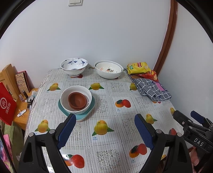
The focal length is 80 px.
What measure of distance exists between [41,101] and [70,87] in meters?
0.189

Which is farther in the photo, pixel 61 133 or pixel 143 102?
pixel 143 102

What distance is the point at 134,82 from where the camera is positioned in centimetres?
53.5

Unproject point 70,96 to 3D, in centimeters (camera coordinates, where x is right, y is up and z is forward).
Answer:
(-13.1, -1.5, 28.9)

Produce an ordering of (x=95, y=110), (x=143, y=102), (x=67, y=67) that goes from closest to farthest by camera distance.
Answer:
(x=95, y=110)
(x=143, y=102)
(x=67, y=67)

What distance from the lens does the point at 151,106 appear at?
423mm

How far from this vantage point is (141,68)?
0.560 meters

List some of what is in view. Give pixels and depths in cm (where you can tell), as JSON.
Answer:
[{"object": "low wooden stand", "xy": [23, 106]}, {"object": "white bowl", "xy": [85, 92], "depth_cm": 32.8}, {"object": "folded grey checked cloth", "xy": [153, 88]}, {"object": "red bag", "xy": [6, 105]}, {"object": "blue-patterned bowl", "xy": [73, 66], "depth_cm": 54.1}, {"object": "fruit-print tablecloth", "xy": [106, 157], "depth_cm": 21.8}]

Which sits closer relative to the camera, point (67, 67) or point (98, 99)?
point (98, 99)

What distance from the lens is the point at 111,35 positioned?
1.557 feet

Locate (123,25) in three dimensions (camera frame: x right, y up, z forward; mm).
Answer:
(125, 473, 427)

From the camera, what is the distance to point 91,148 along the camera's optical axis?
0.234 metres

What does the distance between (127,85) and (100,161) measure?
44.5 cm

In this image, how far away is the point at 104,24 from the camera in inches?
16.17

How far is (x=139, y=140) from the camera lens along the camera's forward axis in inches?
10.85

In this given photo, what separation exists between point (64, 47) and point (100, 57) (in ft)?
0.945

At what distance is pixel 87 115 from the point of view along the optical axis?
29.9cm

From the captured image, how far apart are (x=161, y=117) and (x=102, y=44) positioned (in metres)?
0.606
